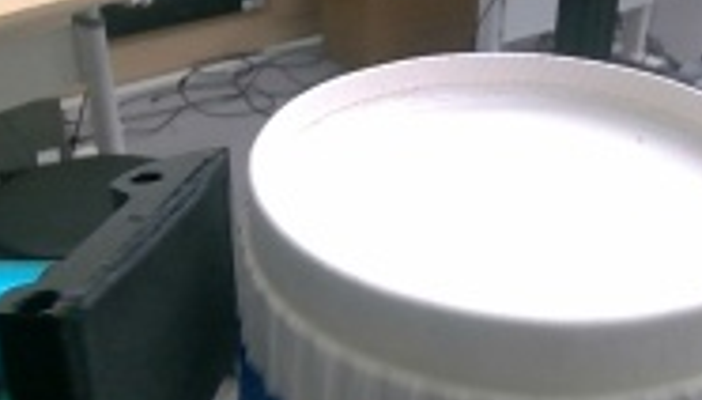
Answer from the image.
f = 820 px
Between point (141, 24) and point (1, 16), which is nearer the lens?
a: point (141, 24)
b: point (1, 16)
b
Between point (560, 16) and point (239, 32), which is nearer the lens?
a: point (560, 16)
b: point (239, 32)
a
If I'm looking through this camera, how far away is point (156, 92)?
a: 9 ft
b: 5 ft
c: 32 ft
d: 17 ft
a
how far away is point (424, 43) from the camera in this shot
a: 9 ft
b: 5 ft
a
How far is point (292, 96) from where the picture was taken?
a: 9 ft
b: 17 ft
a
